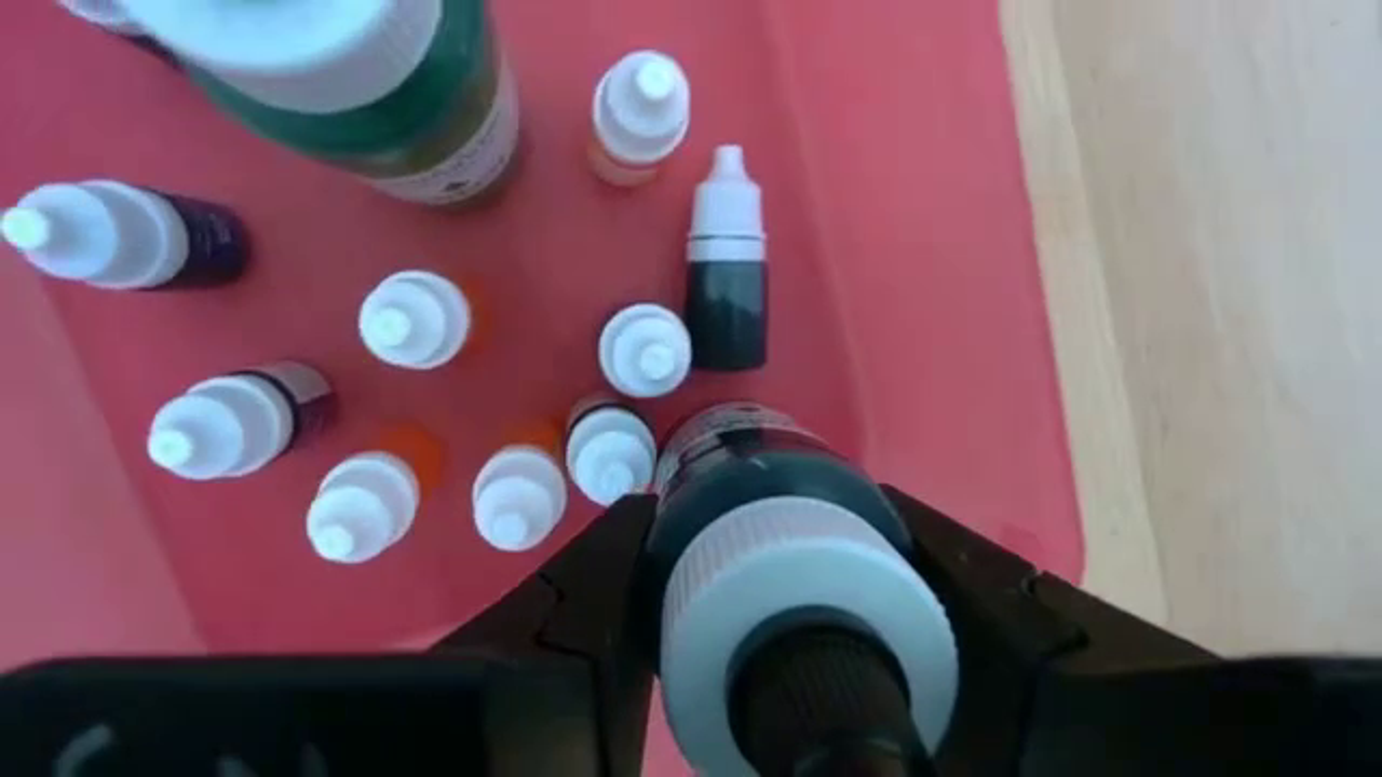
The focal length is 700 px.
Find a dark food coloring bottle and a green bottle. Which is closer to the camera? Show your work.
Dark food coloring bottle: pixel (109, 234), depth ≈ 10.7 cm
Green bottle: pixel (368, 83), depth ≈ 7.1 cm
Comparison: 7.1 < 10.7
Answer: green bottle
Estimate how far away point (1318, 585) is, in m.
0.211
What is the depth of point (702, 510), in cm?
7.8
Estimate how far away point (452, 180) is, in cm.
11.5
